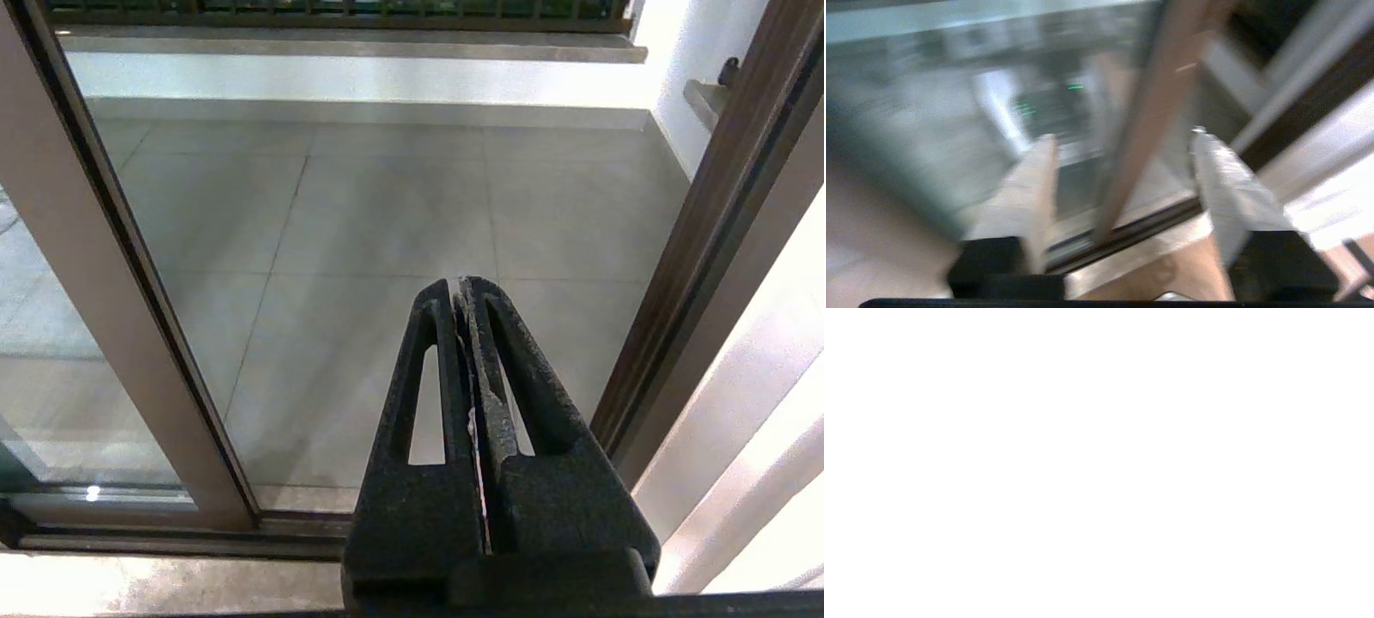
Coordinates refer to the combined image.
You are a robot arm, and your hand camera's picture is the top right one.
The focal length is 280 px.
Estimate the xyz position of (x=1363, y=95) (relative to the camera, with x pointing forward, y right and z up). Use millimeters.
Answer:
(656, 629, 151)

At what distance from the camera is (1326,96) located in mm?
698

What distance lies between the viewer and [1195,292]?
3.598 ft

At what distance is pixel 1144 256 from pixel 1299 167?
0.64 metres

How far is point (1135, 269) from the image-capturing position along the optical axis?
1.12 metres

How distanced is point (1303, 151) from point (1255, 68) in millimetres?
666

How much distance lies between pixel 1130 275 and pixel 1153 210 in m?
0.30

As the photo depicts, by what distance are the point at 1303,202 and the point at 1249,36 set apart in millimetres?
845

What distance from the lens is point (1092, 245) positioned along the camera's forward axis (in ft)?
3.75

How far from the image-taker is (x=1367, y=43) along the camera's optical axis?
1.959ft

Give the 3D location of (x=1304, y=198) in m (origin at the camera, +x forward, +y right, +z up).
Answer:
(0.870, 0.649, -0.128)

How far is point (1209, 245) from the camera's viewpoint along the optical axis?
1.19 m

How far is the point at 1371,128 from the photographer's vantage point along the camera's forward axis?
2.208 feet

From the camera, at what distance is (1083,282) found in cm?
108.5

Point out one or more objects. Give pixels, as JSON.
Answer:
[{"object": "blurred brown stile", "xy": [1151, 128]}]

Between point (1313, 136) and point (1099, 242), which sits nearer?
point (1313, 136)

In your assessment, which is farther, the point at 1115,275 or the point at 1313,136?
the point at 1115,275
